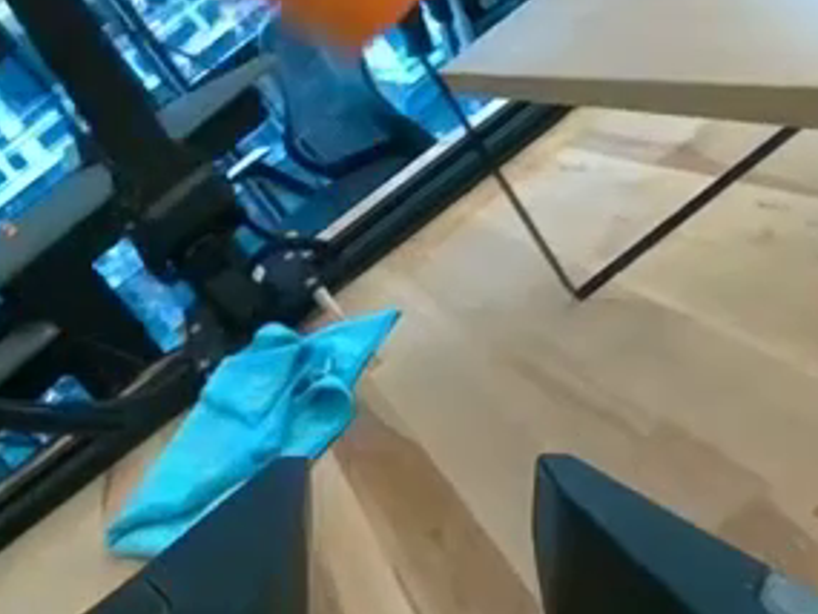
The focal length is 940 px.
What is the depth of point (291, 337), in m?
0.667
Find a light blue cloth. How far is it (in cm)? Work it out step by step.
Pixel: (274, 414)
Edges: (109, 545), (387, 309)
Size in the image = sqrt((387 - 109)^2 + (545 - 309)^2) = 365 px
True size: about 24.6 cm
Distance = focal length * true size / size in the image = 940 * 24.6 / 365 = 63.4 cm
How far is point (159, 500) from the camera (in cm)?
60.7
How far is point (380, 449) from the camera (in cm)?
51.7
